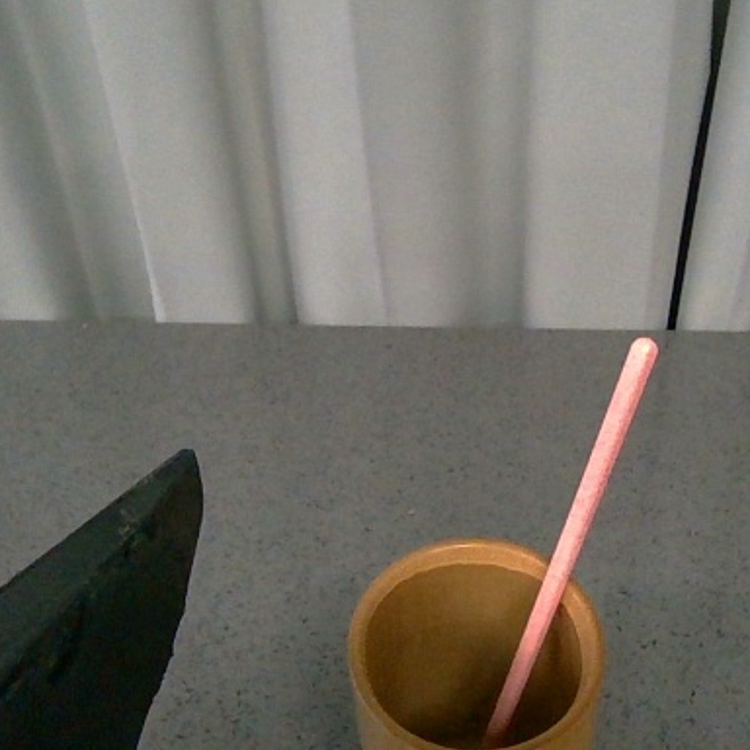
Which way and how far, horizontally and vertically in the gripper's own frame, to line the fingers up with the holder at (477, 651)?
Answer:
0.6 centimetres to the right, 20.1 centimetres down
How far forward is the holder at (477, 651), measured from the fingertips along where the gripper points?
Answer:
approx. 11.7 centimetres
